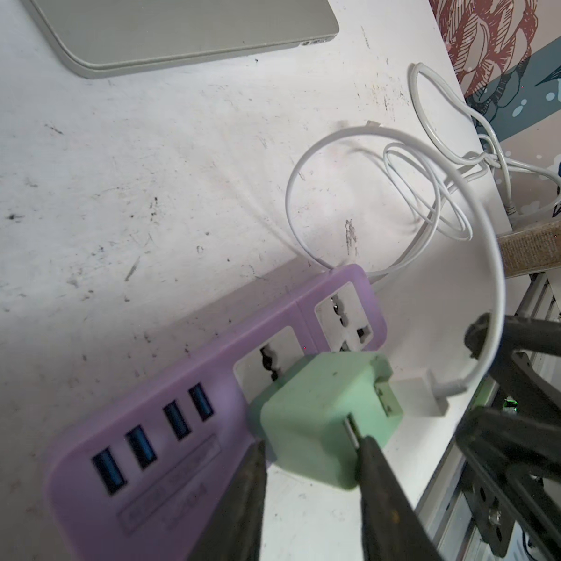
<question>Left or right: where is the purple power strip relative to the jaws?</question>
<answer>Left</answer>
<question>camera view, up or down, to get the fingers pointed at the purple power strip</question>
<answer>Down</answer>
<question>In 3D, how far are the fingertips from the charger plug at [333, 386]? No need to be exact.</question>
<answer>About 2 cm</answer>
